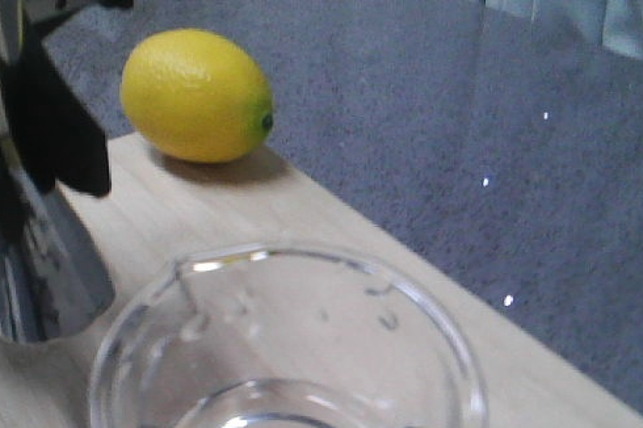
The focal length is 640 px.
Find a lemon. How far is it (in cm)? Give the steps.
Location: (196, 95)
Endpoints: (121, 95), (270, 95)
Size in pixels = 270 - 121 = 149 px
True size ≈ 8.0 cm
Depth = focal length × true size / size in pixels = 640 × 8.0 / 149 = 34.4 cm
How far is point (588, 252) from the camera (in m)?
0.34
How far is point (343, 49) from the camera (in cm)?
52.7
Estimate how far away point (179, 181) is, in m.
0.34
